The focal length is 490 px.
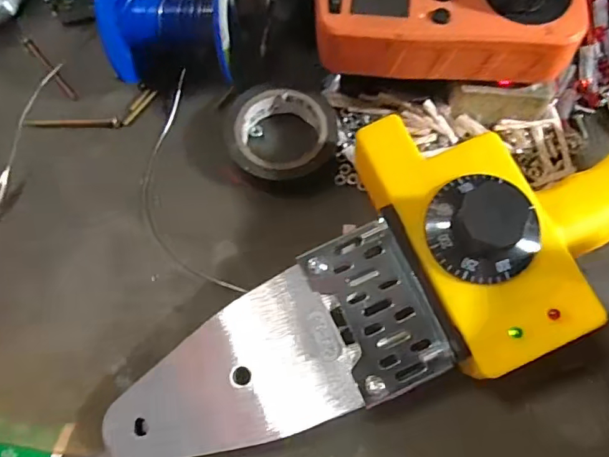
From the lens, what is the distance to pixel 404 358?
0.718ft

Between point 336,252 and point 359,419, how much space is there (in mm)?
81

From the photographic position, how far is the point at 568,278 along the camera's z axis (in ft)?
0.676

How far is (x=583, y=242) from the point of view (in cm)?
21.8

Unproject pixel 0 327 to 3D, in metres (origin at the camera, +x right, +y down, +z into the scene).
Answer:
(-0.159, 0.052, 0.260)

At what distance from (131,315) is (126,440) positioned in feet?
0.199

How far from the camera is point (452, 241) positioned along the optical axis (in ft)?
0.688

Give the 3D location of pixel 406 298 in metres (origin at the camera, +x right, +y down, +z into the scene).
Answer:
(0.047, 0.033, 0.225)

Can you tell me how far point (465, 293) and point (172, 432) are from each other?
0.147 metres

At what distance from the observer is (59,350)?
9.82 inches

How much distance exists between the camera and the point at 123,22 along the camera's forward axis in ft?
0.911

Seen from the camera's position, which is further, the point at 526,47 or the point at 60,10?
the point at 60,10

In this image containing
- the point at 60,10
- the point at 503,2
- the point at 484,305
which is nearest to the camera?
the point at 484,305

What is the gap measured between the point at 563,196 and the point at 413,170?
0.070 m

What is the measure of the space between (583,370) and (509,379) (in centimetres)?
3.6

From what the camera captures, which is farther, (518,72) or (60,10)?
(60,10)

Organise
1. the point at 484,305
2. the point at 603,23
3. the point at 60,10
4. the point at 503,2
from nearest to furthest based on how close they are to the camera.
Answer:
the point at 484,305
the point at 503,2
the point at 603,23
the point at 60,10

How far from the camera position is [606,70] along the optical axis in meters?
0.283

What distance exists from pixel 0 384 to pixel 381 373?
0.624ft

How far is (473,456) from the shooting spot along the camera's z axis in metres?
0.224

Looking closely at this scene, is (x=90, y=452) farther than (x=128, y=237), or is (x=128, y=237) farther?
(x=128, y=237)

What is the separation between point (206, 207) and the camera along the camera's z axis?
0.911 ft

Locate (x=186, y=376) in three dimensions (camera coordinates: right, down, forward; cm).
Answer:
(-5.5, 7.0, 22.8)
